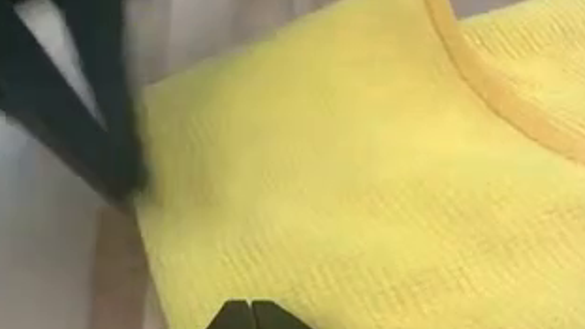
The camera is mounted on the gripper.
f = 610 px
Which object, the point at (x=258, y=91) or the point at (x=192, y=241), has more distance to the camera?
point at (x=258, y=91)
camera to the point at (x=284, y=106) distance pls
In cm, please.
14.7
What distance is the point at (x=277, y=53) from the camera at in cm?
15.9
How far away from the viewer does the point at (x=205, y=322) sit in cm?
10.7
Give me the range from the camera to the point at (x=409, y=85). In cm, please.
15.2
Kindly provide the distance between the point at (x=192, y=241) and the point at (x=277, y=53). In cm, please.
6.0
